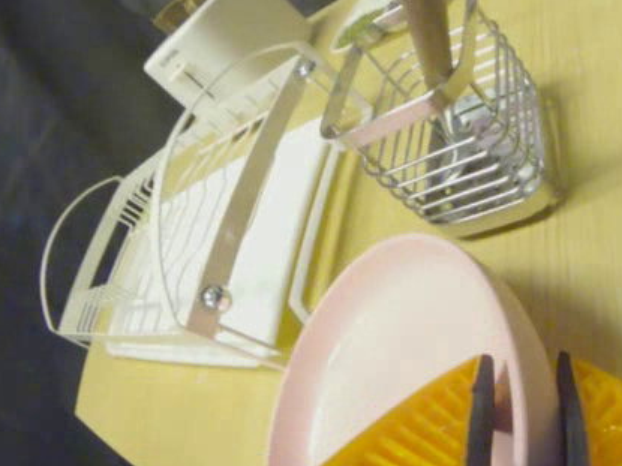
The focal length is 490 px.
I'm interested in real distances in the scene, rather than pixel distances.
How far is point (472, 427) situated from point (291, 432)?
164 mm

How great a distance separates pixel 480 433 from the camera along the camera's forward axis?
0.100 meters

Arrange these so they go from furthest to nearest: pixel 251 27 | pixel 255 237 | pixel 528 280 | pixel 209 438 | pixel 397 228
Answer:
1. pixel 251 27
2. pixel 255 237
3. pixel 209 438
4. pixel 397 228
5. pixel 528 280

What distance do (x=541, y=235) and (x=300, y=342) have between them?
0.466ft

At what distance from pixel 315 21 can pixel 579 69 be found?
617 mm

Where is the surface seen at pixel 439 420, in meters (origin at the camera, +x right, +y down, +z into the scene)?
(0.027, 0.054, 0.112)

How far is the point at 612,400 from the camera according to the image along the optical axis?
0.102 m

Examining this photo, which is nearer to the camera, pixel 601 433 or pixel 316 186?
pixel 601 433

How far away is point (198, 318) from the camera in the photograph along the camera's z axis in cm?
25.0

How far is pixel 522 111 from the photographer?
8.30 inches

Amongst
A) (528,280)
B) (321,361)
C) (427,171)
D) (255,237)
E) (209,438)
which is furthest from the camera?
(255,237)

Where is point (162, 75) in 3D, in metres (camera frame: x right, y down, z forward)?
(-0.209, -0.211, 0.588)

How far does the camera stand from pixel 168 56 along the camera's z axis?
0.558 m

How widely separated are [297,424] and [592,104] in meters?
0.258

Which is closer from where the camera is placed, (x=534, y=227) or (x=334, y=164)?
(x=534, y=227)

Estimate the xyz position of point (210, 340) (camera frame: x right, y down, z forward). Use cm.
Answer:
(-5.8, 6.5, 25.6)

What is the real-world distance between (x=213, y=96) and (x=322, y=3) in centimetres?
43.1

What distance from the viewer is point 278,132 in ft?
1.035

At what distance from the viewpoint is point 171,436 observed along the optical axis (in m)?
0.389

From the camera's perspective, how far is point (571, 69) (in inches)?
9.96

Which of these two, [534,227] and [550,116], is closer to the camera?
[534,227]

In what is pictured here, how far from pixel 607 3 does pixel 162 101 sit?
1010mm

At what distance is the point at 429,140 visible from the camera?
0.237 m
